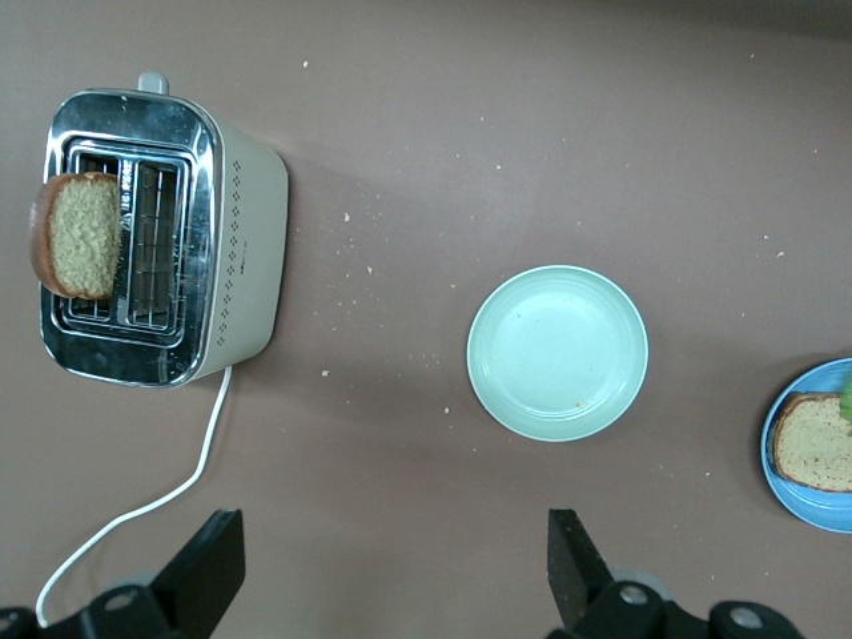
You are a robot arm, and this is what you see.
**Question:** If the arm jogs its gripper a bit to the right in the camera image, does that move it away from or toward the bread slice at (75, 216)?
(A) toward (B) away from
**Answer:** (B)

**Question:** I want a half-size crop that includes the toaster at (191, 309). Which half do I discard, left or right?
(A) right (B) left
**Answer:** (A)

**Question:** Should someone who says the bread slice at (75, 216) appears right of the gripper in the wrist camera view be corrected?
(A) no (B) yes
**Answer:** (B)

**Question:** Panning which way, left or right, would be a mistake if you want the mint-green plate at (557, 342) centred in the shot?
(A) right (B) left
**Answer:** (B)

